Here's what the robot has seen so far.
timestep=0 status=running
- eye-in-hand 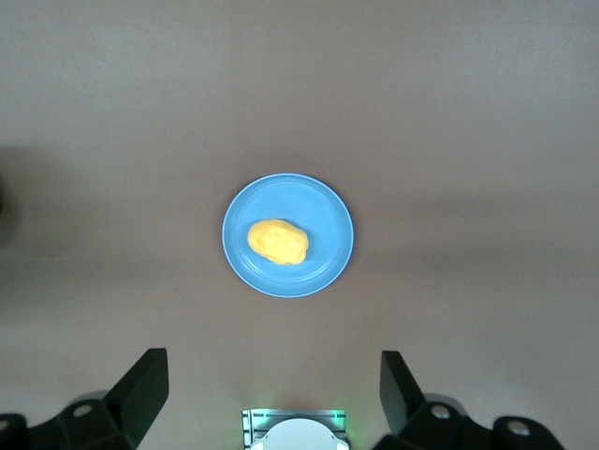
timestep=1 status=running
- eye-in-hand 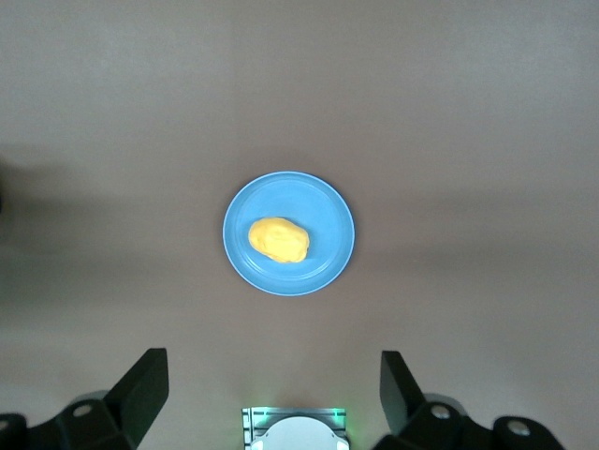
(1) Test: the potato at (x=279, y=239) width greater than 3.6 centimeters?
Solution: Yes
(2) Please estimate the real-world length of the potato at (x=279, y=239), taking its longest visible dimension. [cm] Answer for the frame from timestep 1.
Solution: 8.9 centimeters
